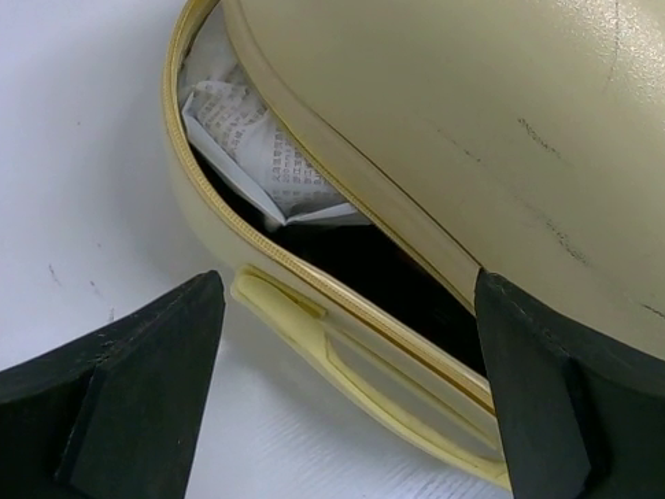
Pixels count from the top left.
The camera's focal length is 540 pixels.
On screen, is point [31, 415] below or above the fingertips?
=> below
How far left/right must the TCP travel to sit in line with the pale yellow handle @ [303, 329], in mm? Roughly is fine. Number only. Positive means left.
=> 24
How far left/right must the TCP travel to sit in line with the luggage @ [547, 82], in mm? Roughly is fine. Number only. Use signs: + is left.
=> -62
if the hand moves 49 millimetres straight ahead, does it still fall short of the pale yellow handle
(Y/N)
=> N
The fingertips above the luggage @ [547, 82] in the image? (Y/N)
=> N
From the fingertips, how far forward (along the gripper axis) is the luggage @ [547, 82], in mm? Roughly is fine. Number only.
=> 56
